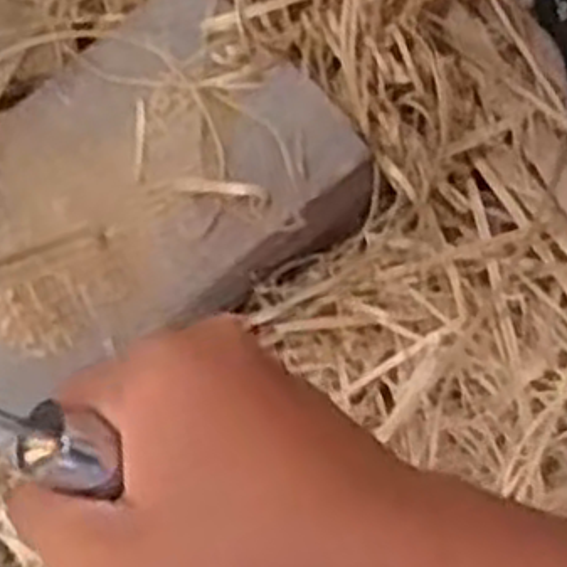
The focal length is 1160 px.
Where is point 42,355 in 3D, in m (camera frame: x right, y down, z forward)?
(-0.138, 0.041, 0.684)

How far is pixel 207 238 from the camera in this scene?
68.2 cm

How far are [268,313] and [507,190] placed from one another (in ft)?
0.564

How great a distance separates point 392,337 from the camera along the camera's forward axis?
0.729 metres

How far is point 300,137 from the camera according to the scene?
0.683m

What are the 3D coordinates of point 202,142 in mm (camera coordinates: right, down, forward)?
(-48, -84, 693)

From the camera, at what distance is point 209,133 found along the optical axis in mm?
693

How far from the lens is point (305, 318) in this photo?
2.394 feet

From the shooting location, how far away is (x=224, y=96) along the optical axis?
0.685 metres

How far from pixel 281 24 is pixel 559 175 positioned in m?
0.199

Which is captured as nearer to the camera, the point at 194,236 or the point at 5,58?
the point at 194,236

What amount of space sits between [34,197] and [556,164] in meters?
0.325

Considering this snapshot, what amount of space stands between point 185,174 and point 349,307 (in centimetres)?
13.2

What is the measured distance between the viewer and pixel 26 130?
28.77 inches

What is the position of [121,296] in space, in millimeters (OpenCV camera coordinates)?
(-95, 8, 694)

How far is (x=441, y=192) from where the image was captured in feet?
2.322

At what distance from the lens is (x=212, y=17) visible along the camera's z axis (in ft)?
2.291

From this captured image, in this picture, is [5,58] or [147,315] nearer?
[147,315]

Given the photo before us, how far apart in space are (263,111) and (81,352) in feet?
0.582

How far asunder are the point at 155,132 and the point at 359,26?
139 millimetres

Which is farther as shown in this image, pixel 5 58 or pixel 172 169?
pixel 5 58
